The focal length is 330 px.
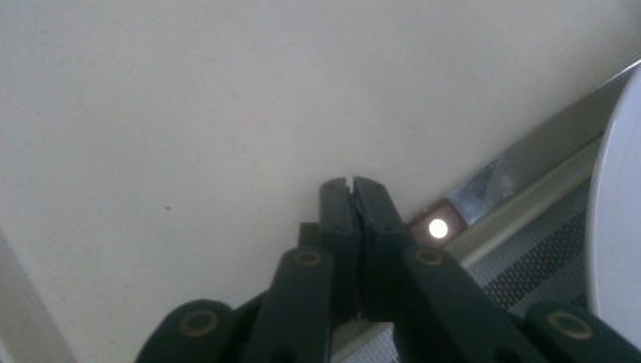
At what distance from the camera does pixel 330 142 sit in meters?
0.125

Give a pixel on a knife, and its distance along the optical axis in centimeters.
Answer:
(476, 194), 10.2 centimeters

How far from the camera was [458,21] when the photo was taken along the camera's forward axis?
0.130 meters

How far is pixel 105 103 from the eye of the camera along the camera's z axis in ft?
0.410

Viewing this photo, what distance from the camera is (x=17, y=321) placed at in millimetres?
114

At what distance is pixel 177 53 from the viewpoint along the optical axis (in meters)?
0.127

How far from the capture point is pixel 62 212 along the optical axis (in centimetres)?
12.1

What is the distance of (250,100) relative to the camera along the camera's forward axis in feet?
0.414

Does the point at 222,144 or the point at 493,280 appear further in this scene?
the point at 222,144

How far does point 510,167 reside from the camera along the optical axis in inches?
4.07

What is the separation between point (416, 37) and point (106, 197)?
0.134m

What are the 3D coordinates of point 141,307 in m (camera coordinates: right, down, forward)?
(-0.064, 0.046, 0.118)

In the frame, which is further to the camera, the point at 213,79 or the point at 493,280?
the point at 213,79

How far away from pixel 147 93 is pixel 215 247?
65 millimetres

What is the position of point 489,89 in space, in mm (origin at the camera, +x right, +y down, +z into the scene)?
(66, -36, 128)

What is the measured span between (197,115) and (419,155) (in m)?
0.086

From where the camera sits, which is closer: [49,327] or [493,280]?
[493,280]

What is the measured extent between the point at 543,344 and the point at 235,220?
98mm
